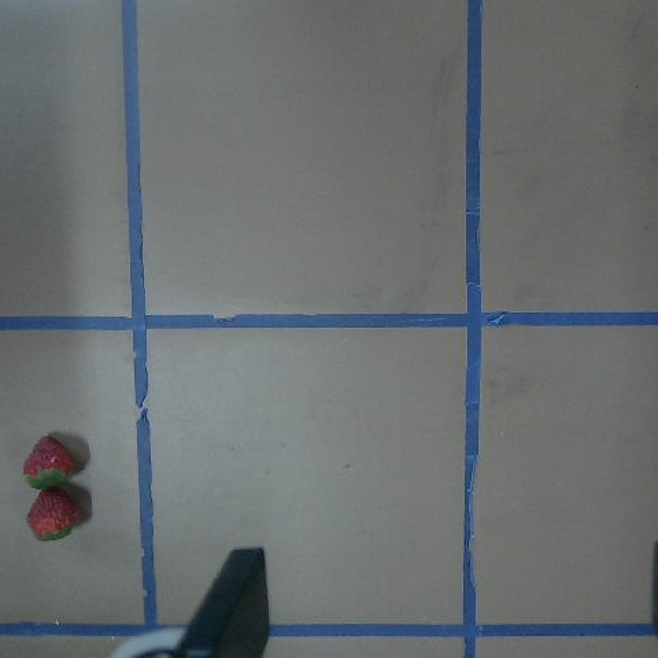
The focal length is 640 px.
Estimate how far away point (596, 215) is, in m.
0.454
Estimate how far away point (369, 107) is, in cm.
44.7
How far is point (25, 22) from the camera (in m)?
0.442
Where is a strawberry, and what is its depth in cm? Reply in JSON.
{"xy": [47, 466], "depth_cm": 44.9}
